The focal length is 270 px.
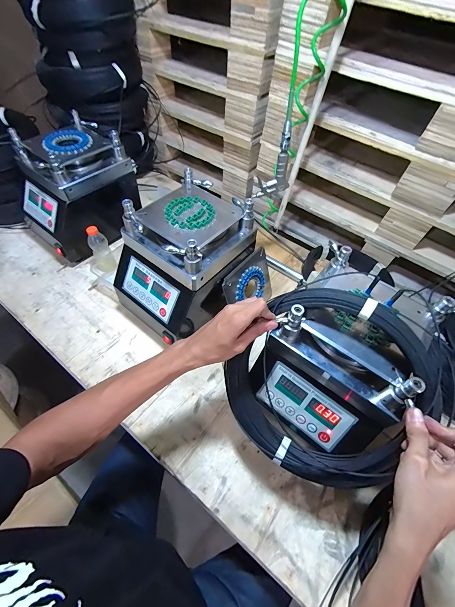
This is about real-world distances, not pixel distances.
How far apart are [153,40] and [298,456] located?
1.335 meters

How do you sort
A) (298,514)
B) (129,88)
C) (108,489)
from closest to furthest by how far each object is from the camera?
(298,514) → (108,489) → (129,88)

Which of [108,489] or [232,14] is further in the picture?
[232,14]

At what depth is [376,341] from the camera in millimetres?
407

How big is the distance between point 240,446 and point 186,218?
19.08 inches

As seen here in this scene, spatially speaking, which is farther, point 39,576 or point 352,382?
point 352,382

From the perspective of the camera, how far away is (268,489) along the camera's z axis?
52.1 centimetres

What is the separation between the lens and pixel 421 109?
0.775m

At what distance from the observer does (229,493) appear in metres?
0.515

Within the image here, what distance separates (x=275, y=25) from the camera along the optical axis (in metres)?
0.714

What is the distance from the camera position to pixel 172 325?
0.589 meters

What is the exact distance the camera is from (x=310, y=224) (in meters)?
1.059

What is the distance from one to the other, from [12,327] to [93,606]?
1.750m

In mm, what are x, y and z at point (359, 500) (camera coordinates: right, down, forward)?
(251, 375, 515)

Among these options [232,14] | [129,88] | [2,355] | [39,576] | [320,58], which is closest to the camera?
[39,576]

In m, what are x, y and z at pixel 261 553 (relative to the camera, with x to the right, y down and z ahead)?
(0.058, 0.429, 0.465)

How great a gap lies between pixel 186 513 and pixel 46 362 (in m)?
1.142

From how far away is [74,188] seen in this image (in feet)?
2.254

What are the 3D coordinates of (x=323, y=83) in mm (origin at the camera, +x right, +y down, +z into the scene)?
(232, -532, 655)

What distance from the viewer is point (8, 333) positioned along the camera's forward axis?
156.7cm

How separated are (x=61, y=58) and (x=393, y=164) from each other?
1085mm

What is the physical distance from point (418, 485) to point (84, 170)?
2.944 feet

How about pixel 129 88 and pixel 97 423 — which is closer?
pixel 97 423
